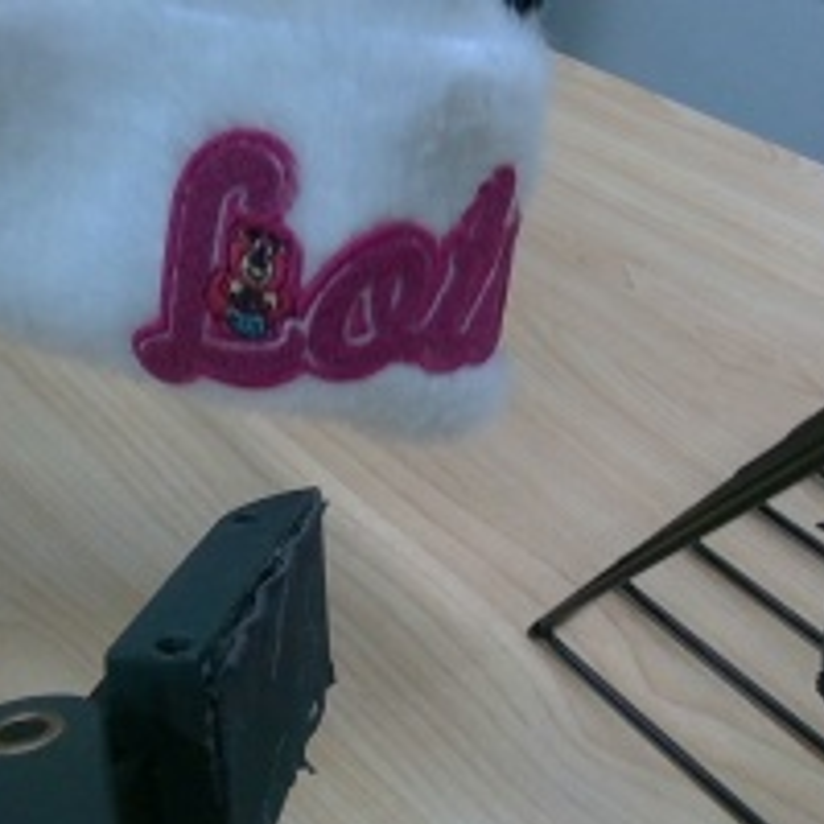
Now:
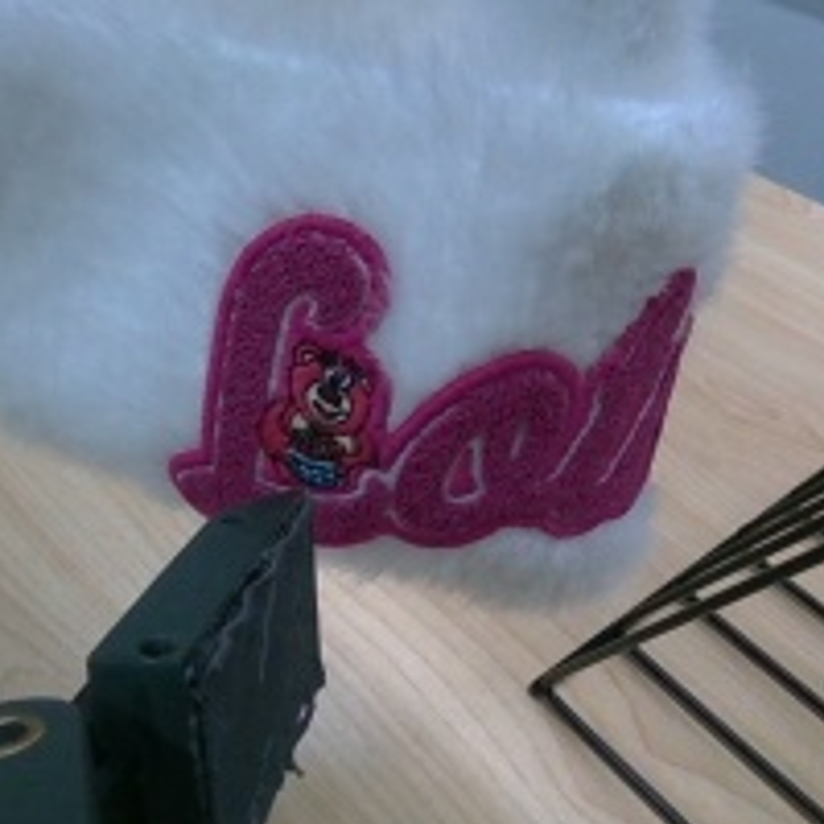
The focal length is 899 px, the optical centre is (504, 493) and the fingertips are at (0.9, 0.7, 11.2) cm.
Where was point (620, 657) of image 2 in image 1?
[613, 594]
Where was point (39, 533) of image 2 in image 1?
[17, 488]
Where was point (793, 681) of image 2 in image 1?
[794, 619]
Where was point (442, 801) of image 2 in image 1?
[442, 745]
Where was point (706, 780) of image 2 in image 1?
[712, 719]
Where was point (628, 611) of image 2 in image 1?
[624, 551]
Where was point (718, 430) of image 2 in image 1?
[713, 378]
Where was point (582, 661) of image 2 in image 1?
[578, 601]
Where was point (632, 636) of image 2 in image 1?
[623, 573]
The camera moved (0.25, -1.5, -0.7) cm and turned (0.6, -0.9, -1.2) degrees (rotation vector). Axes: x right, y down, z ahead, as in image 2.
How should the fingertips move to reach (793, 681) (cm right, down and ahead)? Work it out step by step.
In image 1: (794, 619)
Lens distortion: small
With the camera's turn undone = (794, 619) rotated by (-0.6, 0.9, 1.2) degrees = (807, 636)
Disparity in y = 636 - 681 = -45 px
Pixels from centre = 636 - 493 = 143 px
Depth = (focal length * move down - pixels from centre * move ahead) / disparity = (899 * (-1.5) - 143 * (-0.7)) / (-45) = (-1348.5 - (-100.1)) / (-45) = -1248.4 / (-45) = 27.7 cm
Right of the camera = (x - centre x) * depth / focal length = (793 - 504) * 27.7 / 899 = 8.9 cm
Down from the camera = (y - centre y) * depth / focal length = (681 - 493) * 27.7 / 899 = 5.8 cm
Offset = (right, down, depth) - fingertips = (8.9, 5.8, 27.7) - (0.9, 0.7, 11.2) = (8.0, 5.1, 16.5) cm
Is that point where the fingertips would close? no
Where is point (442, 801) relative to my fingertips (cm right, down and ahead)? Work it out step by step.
In image 1: (442, 745)
Lens distortion: small
With the camera's turn undone = (442, 745) rotated by (-0.6, 0.9, 1.2) degrees = (451, 754)
Disparity in y = 754 - 801 = -47 px
Pixels from centre = 754 - 493 = 261 px
Depth = (focal length * move down - pixels from centre * move ahead) / disparity = (899 * (-1.5) - 261 * (-0.7)) / (-47) = (-1348.5 - (-182.7)) / (-47) = -1165.8 / (-47) = 24.8 cm
Right of the camera = (x - centre x) * depth / focal length = (442 - 504) * 24.8 / 899 = -1.7 cm
Down from the camera = (y - centre y) * depth / focal length = (801 - 493) * 24.8 / 899 = 8.5 cm
Offset = (right, down, depth) - fingertips = (-1.7, 8.5, 24.8) - (0.9, 0.7, 11.2) = (-2.6, 7.8, 13.6) cm
Is that point where the fingertips would close? no
